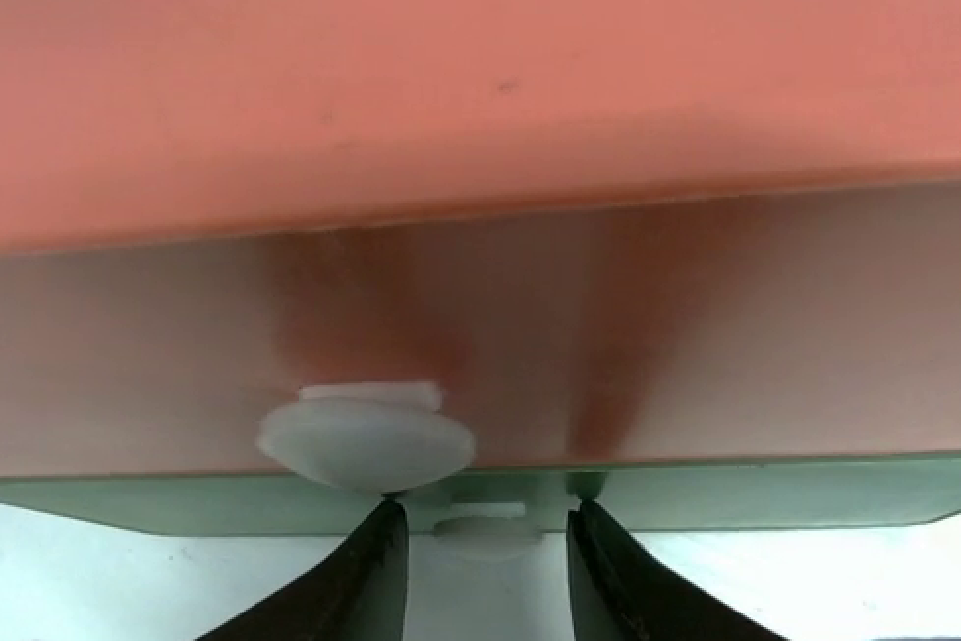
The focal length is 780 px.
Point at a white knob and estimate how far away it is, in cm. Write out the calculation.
Location: (366, 439)
Opposite edges: (258, 439), (474, 439)
Apparent span = 474 - 258 = 216 px
True span ≈ 2.3 cm
Depth = focal length · true span / apparent span = 780 · 2.3 / 216 = 8.3 cm
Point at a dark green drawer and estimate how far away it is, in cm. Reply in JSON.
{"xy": [842, 490], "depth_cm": 12.9}
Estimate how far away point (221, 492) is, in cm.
13.3
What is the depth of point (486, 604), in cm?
18.0
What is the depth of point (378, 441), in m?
0.082
